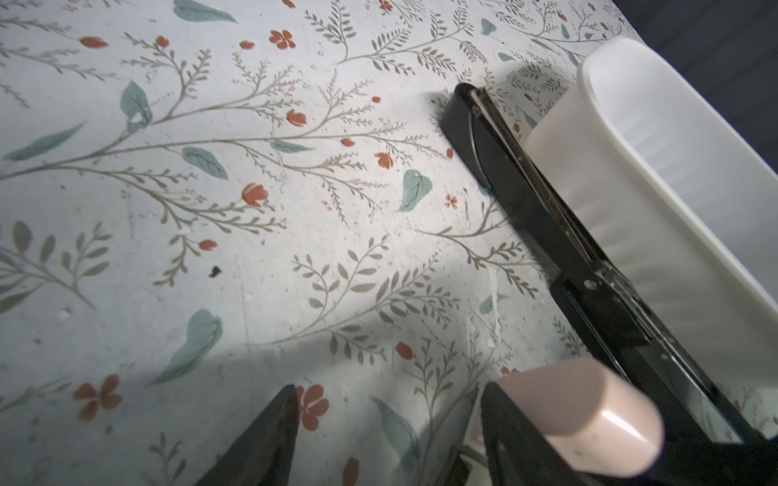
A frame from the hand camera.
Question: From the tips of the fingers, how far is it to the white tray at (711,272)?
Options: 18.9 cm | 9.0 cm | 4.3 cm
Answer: 18.9 cm

